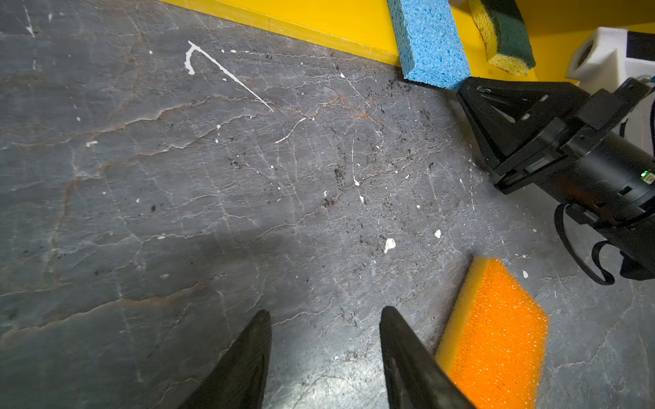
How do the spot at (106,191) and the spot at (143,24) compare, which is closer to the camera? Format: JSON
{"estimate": "spot at (106,191)"}
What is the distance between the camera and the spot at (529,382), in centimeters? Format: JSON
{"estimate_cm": 16.3}
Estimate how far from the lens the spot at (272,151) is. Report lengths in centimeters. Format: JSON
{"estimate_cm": 15.9}
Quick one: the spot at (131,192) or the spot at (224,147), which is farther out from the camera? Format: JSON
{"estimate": "spot at (224,147)"}
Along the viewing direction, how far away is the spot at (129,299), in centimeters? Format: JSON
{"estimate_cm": 11.0}
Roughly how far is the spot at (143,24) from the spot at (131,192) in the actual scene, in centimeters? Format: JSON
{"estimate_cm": 10.7}
